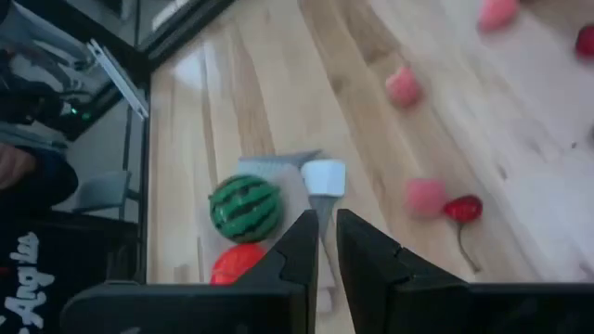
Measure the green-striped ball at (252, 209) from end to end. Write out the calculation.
Real span: about 6.1 cm
Edges: (210, 209), (282, 209)
Span in the image = 282 - 210 = 72 px
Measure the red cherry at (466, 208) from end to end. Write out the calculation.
Real span: about 2.3 cm
Edges: (450, 216), (481, 201)
Span in the image = sqrt((481 - 450)^2 + (216 - 201)^2) = 34 px
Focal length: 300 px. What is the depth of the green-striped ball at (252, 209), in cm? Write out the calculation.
Distance = focal length * real span / span in the image = 300 * 6.1 / 72 = 25.4 cm
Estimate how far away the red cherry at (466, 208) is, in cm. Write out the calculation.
Distance = focal length * real span / span in the image = 300 * 2.3 / 34 = 20.3 cm
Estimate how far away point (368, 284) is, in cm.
7.2
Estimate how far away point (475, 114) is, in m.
0.244
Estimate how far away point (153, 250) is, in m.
0.406
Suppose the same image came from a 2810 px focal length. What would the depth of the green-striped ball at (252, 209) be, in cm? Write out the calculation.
Distance = focal length * real span / span in the image = 2810 * 6.1 / 72 = 238.1 cm
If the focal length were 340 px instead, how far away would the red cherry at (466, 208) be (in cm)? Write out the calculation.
Distance = focal length * real span / span in the image = 340 * 2.3 / 34 = 23.0 cm
